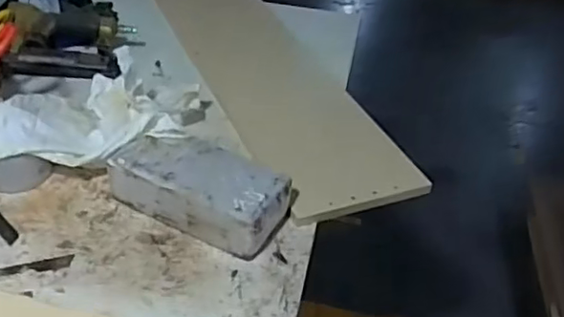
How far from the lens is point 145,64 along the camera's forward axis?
1.053m

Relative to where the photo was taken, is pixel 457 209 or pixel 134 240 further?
pixel 457 209

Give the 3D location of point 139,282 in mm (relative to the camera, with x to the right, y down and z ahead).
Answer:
(-157, 136, 671)

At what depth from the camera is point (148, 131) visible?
77.8 centimetres

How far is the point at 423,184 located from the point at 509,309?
1.188 meters

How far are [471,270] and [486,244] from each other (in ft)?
0.321

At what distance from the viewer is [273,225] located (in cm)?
72.6

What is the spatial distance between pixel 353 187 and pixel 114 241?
0.316 meters

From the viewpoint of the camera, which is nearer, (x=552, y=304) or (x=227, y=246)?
(x=227, y=246)

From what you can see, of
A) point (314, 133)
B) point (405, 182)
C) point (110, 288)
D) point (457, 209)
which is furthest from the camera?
point (457, 209)

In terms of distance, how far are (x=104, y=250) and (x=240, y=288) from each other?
6.52 inches

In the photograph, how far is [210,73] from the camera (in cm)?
109.0

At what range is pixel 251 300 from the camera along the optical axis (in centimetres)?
66.1

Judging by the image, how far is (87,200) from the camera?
0.771m

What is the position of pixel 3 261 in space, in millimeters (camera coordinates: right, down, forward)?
(-310, 114, 681)

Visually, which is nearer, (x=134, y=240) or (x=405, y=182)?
(x=134, y=240)

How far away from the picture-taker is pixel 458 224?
6.682 feet

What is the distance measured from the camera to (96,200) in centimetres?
77.2

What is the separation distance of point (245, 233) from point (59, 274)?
0.208 m

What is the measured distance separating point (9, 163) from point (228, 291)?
328mm

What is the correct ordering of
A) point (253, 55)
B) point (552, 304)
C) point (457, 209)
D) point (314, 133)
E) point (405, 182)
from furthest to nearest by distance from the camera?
point (457, 209) > point (552, 304) > point (253, 55) > point (314, 133) > point (405, 182)

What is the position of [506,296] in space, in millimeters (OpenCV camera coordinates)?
(678, 418, 1855)

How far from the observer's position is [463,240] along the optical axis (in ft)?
6.604
